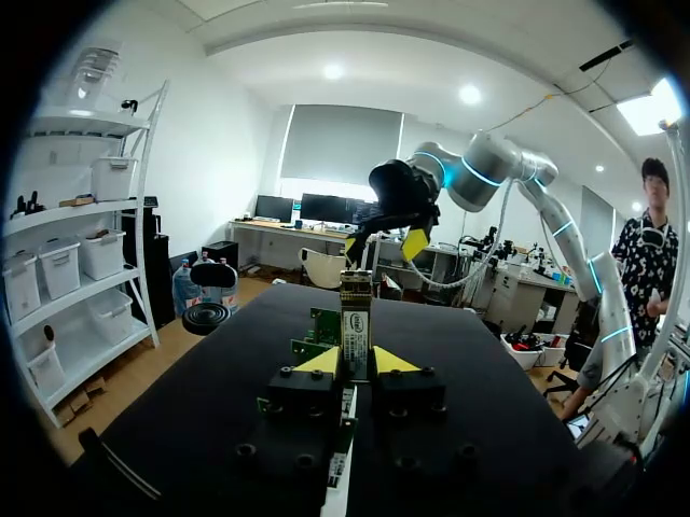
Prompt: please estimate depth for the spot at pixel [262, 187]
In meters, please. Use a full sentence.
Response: The camera is separated from the spot at pixel [262, 187] by 3.10 m.

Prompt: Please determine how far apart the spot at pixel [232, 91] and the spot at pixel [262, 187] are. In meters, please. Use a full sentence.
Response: The spot at pixel [262, 187] lies at a distance from the spot at pixel [232, 91] of about 1.58 m.

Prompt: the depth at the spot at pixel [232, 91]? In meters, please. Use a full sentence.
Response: The distance between the lens and the spot at pixel [232, 91] is 1.80 m.

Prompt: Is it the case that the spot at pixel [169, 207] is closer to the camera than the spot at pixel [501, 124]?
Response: Yes

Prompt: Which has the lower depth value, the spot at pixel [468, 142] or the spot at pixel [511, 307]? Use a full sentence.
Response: From the camera's viewpoint, the closer of the spot at pixel [468, 142] and the spot at pixel [511, 307] is the spot at pixel [511, 307].

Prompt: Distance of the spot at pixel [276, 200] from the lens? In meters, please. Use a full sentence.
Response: The range from the camera to the spot at pixel [276, 200] is 3.03 m.

